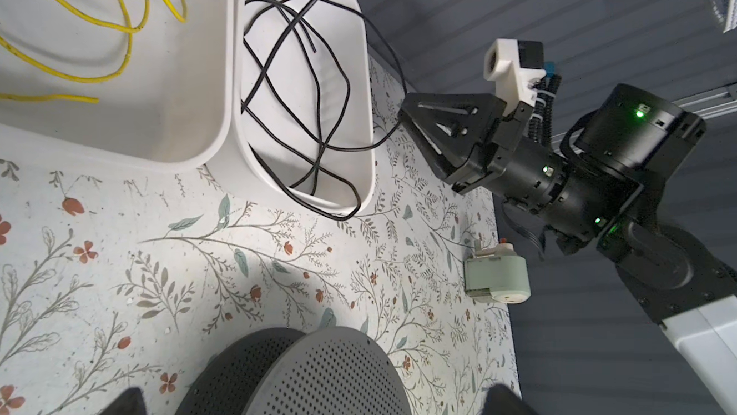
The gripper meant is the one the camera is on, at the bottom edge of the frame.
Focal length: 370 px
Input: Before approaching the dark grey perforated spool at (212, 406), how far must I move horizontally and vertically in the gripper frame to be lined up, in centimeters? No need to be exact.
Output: 7cm left, 14cm down
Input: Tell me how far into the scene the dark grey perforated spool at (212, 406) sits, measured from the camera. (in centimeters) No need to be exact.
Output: 24cm
